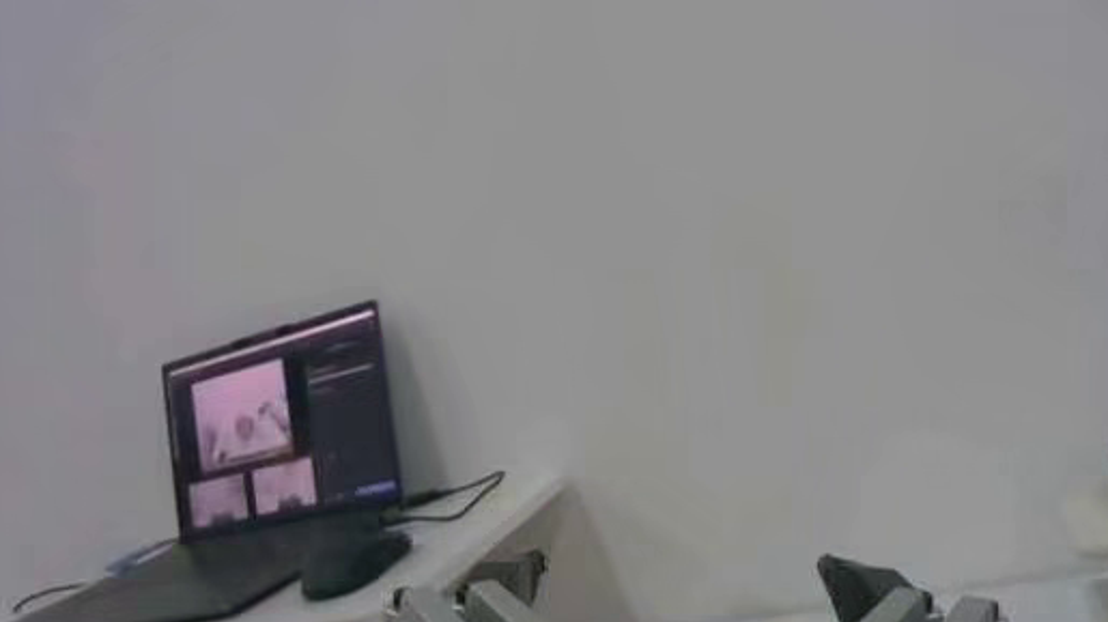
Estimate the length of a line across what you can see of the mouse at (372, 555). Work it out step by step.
Real size ≈ 9.7 cm
Opposite edges: (303, 579), (411, 543)
Size in pixels = √((411 − 303)² + (579 − 543)²) = 114 px
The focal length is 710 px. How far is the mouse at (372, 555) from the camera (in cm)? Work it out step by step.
Depth = focal length × real size / size in pixels = 710 × 9.7 / 114 = 60.4 cm
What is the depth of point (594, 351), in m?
0.807
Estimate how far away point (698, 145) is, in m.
0.740
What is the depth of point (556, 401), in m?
0.829
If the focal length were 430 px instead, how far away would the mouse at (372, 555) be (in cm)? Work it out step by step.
Depth = focal length × real size / size in pixels = 430 × 9.7 / 114 = 36.6 cm
